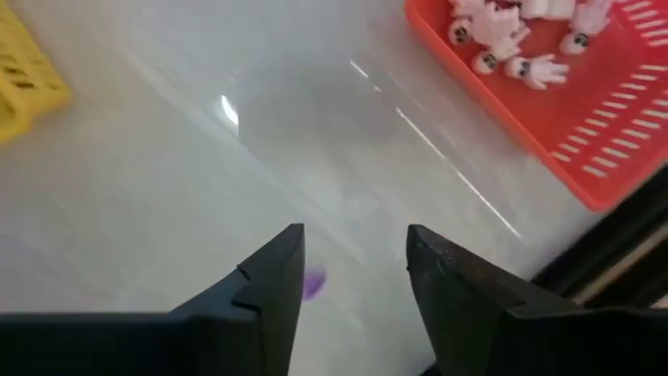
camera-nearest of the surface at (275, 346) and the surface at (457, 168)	surface at (275, 346)
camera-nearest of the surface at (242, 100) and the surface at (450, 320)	surface at (450, 320)
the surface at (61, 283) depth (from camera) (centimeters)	23.5
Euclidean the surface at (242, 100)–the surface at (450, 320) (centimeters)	17.1
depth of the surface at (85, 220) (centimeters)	22.2
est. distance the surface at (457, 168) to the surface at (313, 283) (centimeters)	12.9
